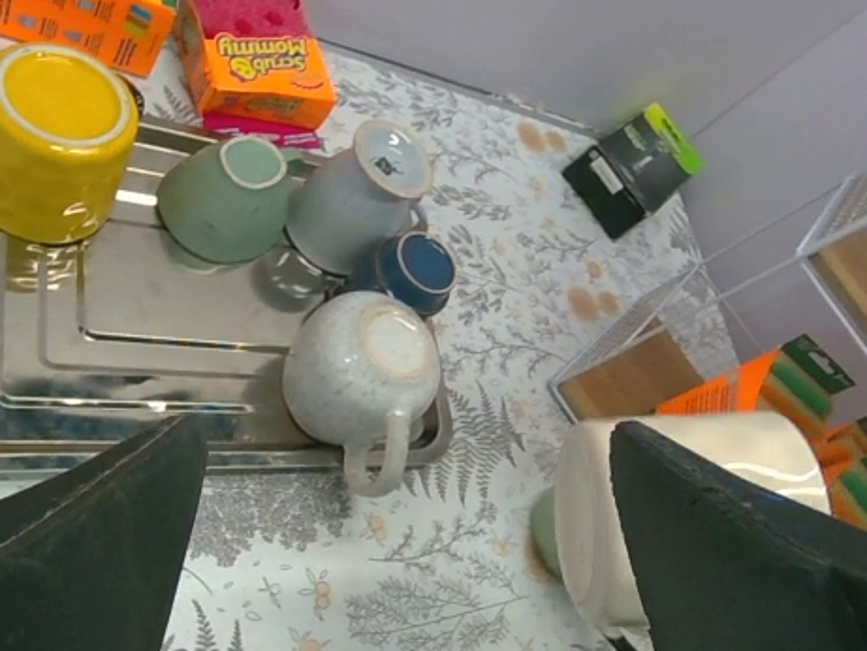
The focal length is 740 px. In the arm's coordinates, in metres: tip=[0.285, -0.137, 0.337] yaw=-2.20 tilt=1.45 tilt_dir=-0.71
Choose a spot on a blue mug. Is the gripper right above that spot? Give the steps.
Blue mug: at (412, 266)
Where the gripper would land: (63, 649)
Error right in the image ≈ 0.150 m
Error up in the image ≈ 0.250 m
Image right, in the arm's axes = (cos(yaw), sin(yaw)) = (cos(-2.20), sin(-2.20)) = (-0.589, -0.808)
Image up, in the arm's axes = (-sin(yaw), cos(yaw)) = (0.808, -0.589)
Move = error right · image right + error up · image up = 0.150 · (-0.589, -0.808) + 0.250 · (0.808, -0.589) = (0.114, -0.268) m
Goal = tip + move = (0.285, -0.137) + (0.114, -0.268) = (0.399, -0.405) m
Length of the move = √(0.114² + (-0.268)²) = 0.291 m
Lined up (within 0.02 m)? 0.291 ≥ 0.02, so no
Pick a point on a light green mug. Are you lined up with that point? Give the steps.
Light green mug: at (224, 200)
Where the gripper would land: (63, 649)
Error right in the image ≈ 0.024 m
Error up in the image ≈ 0.271 m
Image right, in the arm's axes = (cos(yaw), sin(yaw)) = (cos(-2.20), sin(-2.20)) = (-0.589, -0.808)
Image up, in the arm's axes = (-sin(yaw), cos(yaw)) = (0.808, -0.589)
Move = error right · image right + error up · image up = 0.024 · (-0.589, -0.808) + 0.271 · (0.808, -0.589) = (0.205, -0.179) m
Goal = tip + move = (0.285, -0.137) + (0.205, -0.179) = (0.490, -0.316) m
Length of the move = √(0.205² + (-0.179)²) = 0.272 m
Lined up (within 0.02 m)? 0.272 ≥ 0.02, so no
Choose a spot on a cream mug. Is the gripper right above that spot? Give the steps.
Cream mug: at (362, 364)
Where the gripper would land: (63, 649)
Error right in the image ≈ 0.112 m
Error up in the image ≈ 0.160 m
Image right, in the arm's axes = (cos(yaw), sin(yaw)) = (cos(-2.20), sin(-2.20)) = (-0.589, -0.808)
Image up, in the arm's axes = (-sin(yaw), cos(yaw)) = (0.808, -0.589)
Move = error right · image right + error up · image up = 0.112 · (-0.589, -0.808) + 0.160 · (0.808, -0.589) = (0.063, -0.185) m
Goal = tip + move = (0.285, -0.137) + (0.063, -0.185) = (0.348, -0.322) m
Length of the move = √(0.063² + (-0.185)²) = 0.195 m
Lined up (within 0.02 m)? 0.195 ≥ 0.02, so no
